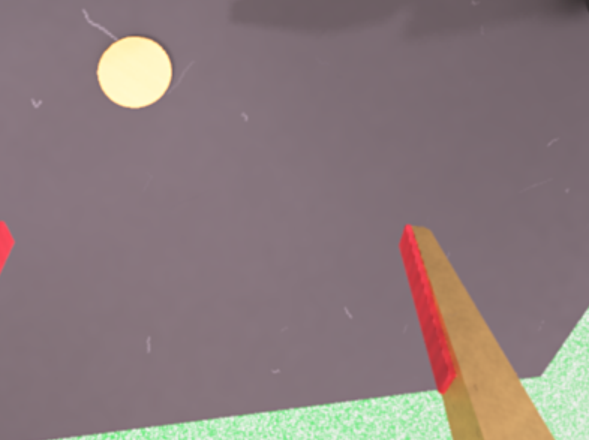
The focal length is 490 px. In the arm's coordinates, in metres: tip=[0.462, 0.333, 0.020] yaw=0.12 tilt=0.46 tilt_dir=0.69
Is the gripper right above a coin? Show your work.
Coin: at (134, 71)
Going straight down, the gripper lands at: (126, 86)
Error right in the picture ≈ 0.004 m
Error up in the picture ≈ 0.005 m
Picture right, in the arm's axes = (cos(yaw), sin(yaw)) = (cos(0.12), sin(0.12)) = (0.993, 0.120)
Picture up, in the arm's axes = (-sin(yaw), cos(yaw)) = (-0.120, 0.993)
Move = error right × picture right + error up × picture up = 0.004 × (0.993, 0.120) + 0.005 × (-0.120, 0.993) = (0.003, 0.005) m
New position = tip + move = (0.462, 0.333) + (0.003, 0.005) = (0.465, 0.338) m
Length of the move = √(0.003² + 0.005²) = 0.006 m
Lined up (within 0.02 m)? 0.006 < 0.02, so yes
